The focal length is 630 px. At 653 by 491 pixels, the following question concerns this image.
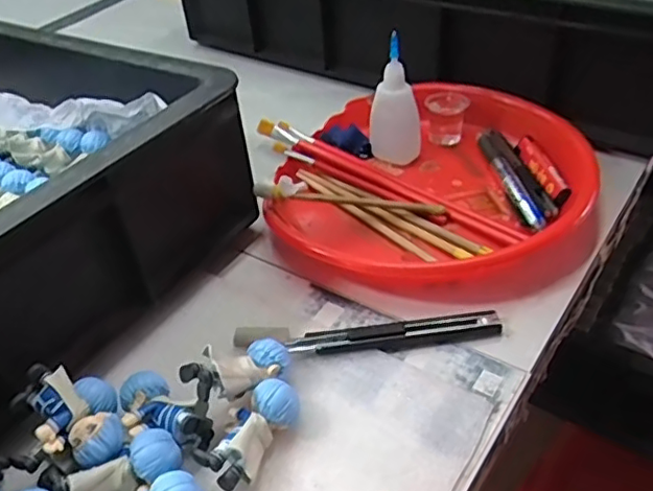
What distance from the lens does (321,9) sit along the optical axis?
636mm

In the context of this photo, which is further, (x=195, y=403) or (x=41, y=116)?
(x=41, y=116)

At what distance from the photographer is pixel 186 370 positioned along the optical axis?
0.34 metres

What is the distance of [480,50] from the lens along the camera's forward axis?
576 millimetres

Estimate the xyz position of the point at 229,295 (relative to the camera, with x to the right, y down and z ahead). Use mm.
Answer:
(-68, 35, 436)

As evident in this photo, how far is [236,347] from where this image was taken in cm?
39.4

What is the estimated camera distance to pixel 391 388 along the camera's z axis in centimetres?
36.6

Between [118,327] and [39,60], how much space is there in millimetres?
264

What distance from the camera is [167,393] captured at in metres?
0.35

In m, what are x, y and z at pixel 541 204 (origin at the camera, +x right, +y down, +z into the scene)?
(0.158, -0.030, 0.466)

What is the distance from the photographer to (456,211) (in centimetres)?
47.6

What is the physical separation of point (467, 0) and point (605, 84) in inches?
5.52

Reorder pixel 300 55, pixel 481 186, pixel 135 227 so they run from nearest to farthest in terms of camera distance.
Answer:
1. pixel 135 227
2. pixel 481 186
3. pixel 300 55

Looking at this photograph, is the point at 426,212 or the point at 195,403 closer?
the point at 195,403

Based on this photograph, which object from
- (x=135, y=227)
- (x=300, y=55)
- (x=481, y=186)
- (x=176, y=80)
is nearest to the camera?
(x=135, y=227)

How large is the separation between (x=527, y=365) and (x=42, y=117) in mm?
449

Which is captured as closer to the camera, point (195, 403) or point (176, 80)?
point (195, 403)

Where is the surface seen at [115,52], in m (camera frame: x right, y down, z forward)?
(-0.159, -0.145, 0.468)

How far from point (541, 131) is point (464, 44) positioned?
0.390 ft

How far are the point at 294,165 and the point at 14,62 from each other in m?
0.27

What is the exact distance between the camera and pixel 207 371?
332 millimetres

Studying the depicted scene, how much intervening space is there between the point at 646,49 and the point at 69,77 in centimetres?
45.0

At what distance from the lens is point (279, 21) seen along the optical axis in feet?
2.23
